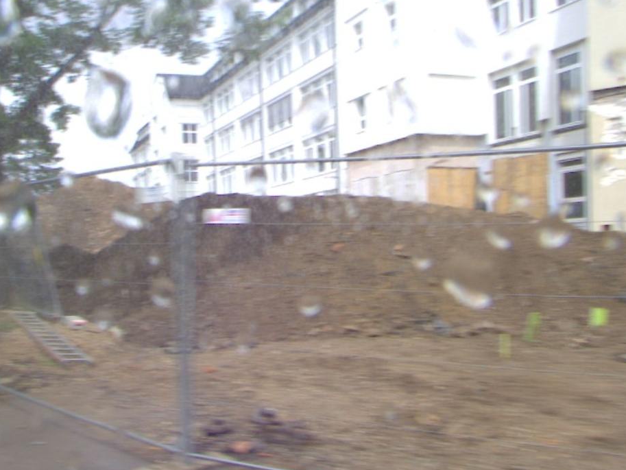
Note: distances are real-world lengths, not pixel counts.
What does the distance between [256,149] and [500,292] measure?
4963 cm

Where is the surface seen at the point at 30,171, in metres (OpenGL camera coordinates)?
(-28.86, 6.26, -66.05)

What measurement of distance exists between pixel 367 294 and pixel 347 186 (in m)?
28.0

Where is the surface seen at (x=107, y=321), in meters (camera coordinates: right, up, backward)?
(-3.68, -1.48, -11.67)

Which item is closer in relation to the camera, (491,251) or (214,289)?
(214,289)

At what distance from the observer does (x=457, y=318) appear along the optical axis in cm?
1065

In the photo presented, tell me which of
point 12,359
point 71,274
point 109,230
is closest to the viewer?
point 12,359

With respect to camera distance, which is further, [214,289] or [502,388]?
[214,289]

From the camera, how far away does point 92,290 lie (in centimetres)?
1365

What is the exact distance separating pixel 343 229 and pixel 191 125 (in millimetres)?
64198

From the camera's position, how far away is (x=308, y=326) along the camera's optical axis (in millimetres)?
10046

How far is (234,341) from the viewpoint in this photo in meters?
9.87

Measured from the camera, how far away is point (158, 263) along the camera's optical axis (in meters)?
12.8

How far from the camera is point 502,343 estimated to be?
9368 mm

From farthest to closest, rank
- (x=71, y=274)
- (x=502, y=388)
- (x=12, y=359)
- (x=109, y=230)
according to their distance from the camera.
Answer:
(x=109, y=230) → (x=71, y=274) → (x=12, y=359) → (x=502, y=388)

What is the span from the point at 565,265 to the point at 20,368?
344 inches

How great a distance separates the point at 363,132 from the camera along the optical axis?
36545 mm

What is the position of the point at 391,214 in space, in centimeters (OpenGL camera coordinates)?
(144, 36, -1288)

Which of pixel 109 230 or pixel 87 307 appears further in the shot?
pixel 109 230

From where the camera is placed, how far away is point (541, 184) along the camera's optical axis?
30.5 metres

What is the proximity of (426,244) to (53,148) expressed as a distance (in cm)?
884

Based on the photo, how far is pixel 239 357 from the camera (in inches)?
332

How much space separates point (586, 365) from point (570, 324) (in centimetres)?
265
